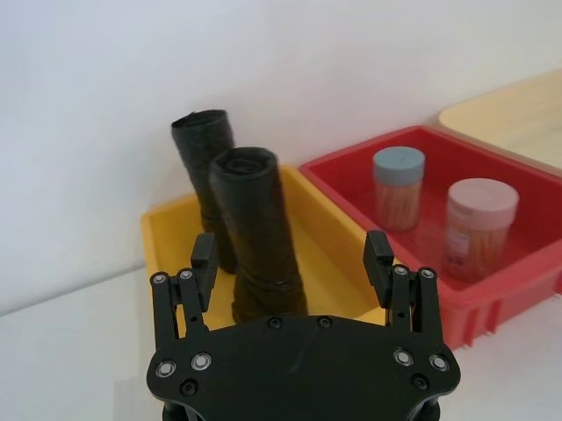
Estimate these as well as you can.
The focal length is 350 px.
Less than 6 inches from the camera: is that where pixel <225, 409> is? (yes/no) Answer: Yes
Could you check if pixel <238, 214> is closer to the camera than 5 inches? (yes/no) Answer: No
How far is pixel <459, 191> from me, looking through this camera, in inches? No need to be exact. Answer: 12
